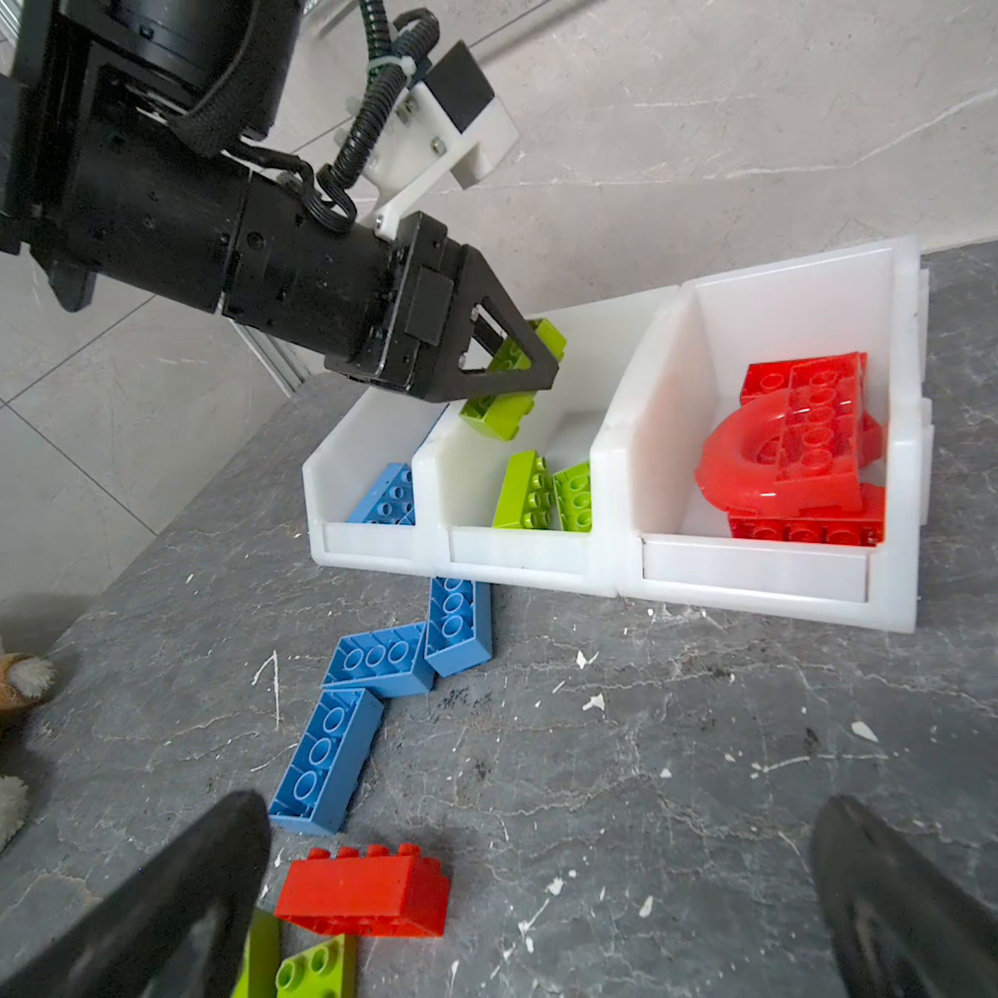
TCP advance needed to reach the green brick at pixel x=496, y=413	23.1 cm
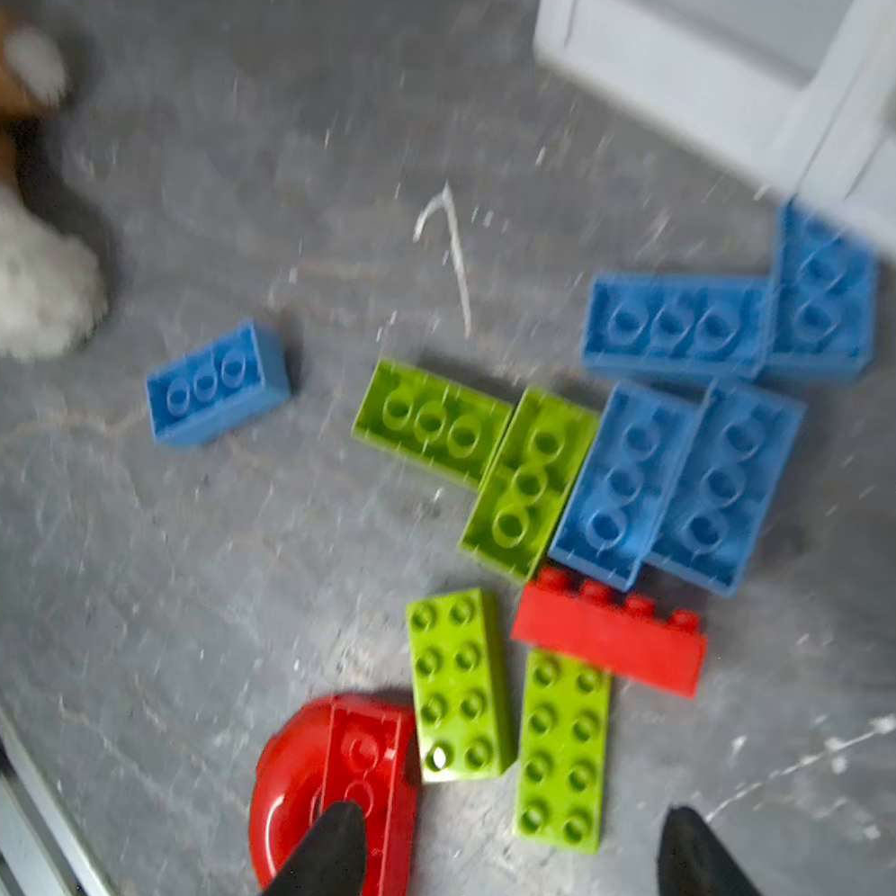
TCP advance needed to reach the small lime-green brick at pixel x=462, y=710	10.3 cm
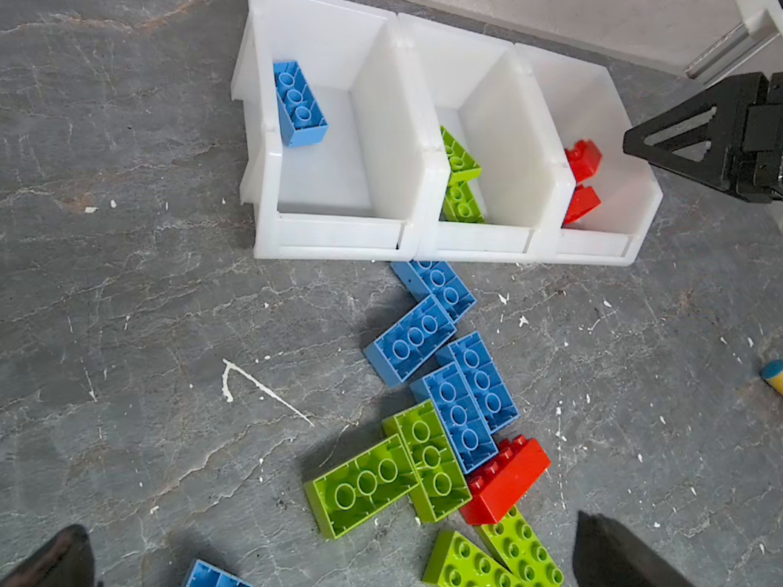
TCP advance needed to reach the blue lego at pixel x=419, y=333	23.6 cm
